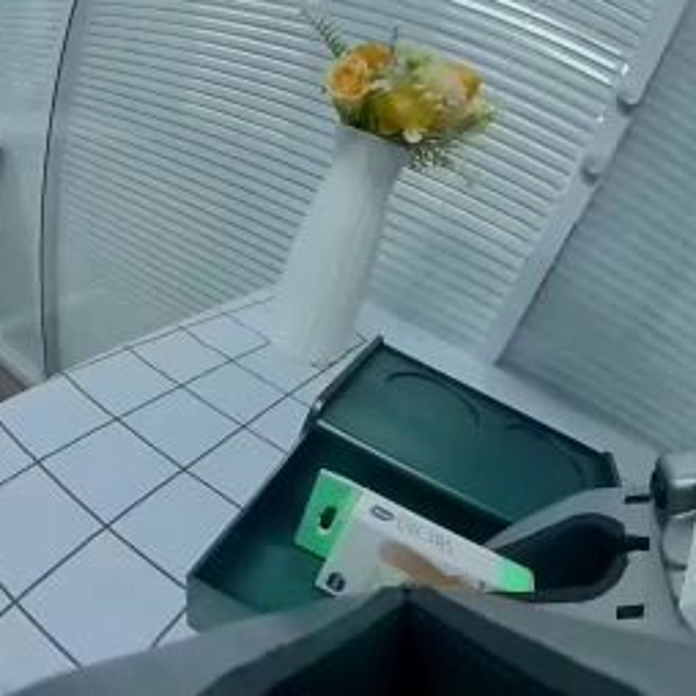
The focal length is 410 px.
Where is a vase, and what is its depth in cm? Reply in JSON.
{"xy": [327, 272], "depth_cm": 39.2}
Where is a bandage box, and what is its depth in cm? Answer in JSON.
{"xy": [371, 541], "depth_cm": 19.7}
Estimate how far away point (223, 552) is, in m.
0.19
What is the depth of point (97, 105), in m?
0.66
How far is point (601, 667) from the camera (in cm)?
6.3
